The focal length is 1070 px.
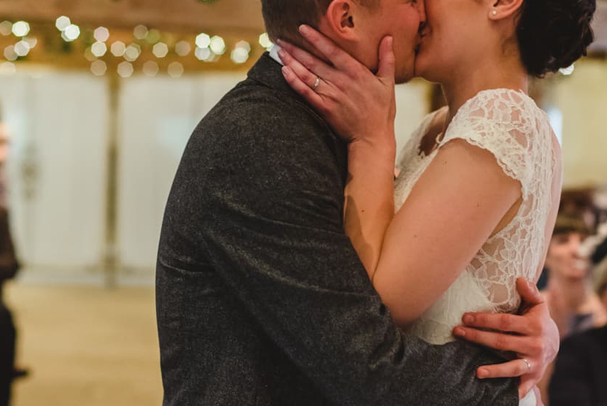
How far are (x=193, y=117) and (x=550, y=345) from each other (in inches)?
467

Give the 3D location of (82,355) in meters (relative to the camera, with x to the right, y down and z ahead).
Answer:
(-1.78, 1.22, 8.63)

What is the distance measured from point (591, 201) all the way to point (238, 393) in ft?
24.1

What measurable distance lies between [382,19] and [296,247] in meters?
0.35

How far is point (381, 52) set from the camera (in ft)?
4.91

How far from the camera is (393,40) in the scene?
1513mm

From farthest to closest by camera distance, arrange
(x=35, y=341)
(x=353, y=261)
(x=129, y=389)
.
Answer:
1. (x=35, y=341)
2. (x=129, y=389)
3. (x=353, y=261)

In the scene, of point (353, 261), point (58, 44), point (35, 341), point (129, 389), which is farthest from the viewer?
point (58, 44)

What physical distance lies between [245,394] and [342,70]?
1.50 feet

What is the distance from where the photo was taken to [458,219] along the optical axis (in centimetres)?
145

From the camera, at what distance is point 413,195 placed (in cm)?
147

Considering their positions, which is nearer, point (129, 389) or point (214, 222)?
point (214, 222)

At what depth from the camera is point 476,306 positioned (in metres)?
1.57

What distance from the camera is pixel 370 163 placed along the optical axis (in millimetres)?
1463

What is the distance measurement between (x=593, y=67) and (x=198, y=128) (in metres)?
11.0

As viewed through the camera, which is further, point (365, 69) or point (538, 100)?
point (538, 100)

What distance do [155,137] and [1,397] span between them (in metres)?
7.52

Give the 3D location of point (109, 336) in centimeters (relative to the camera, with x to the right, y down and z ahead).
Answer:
(-172, 118, 951)

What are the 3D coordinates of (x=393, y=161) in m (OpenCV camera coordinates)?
(0.13, -0.06, 1.50)

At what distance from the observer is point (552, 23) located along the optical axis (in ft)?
5.46

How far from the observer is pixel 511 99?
61.5 inches

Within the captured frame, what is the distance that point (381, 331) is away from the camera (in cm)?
136
